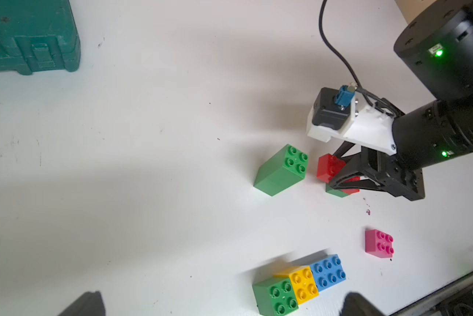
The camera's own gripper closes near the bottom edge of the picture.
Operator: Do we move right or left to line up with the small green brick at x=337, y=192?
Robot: right
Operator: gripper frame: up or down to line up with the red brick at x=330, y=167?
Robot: down
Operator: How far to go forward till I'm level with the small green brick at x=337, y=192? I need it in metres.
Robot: approx. 0.256m
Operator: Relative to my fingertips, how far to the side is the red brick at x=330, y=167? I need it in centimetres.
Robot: 15.9cm to the right
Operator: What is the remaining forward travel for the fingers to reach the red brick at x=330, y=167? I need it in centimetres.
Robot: approx. 25.9cm
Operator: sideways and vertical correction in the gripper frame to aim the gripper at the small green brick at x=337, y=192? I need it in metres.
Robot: 0.176m to the right, 0.114m down
